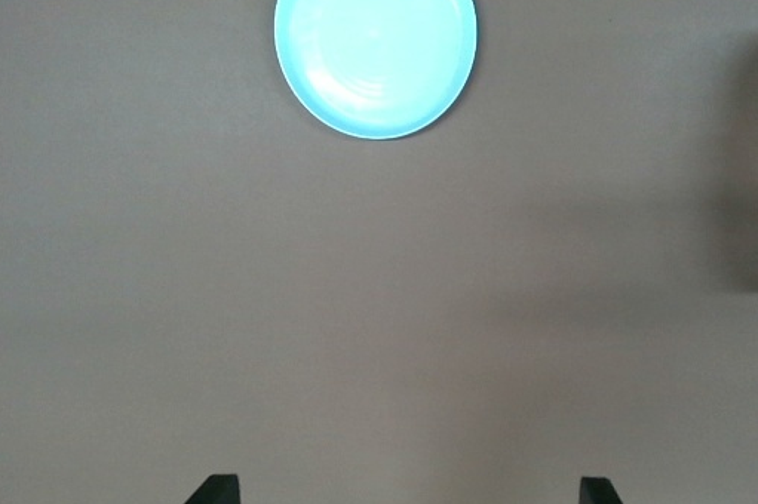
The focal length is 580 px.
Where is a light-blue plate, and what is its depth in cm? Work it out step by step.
Pixel: (376, 15)
Edges: (275, 34), (476, 34)
Span in pixels = 476 - 275 = 201 px
True span ≈ 18.7 cm
Depth = focal length × true span / span in pixels = 580 × 18.7 / 201 = 54.0 cm
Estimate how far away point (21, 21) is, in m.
0.539
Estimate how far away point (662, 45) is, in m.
0.543
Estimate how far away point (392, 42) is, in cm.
54.0
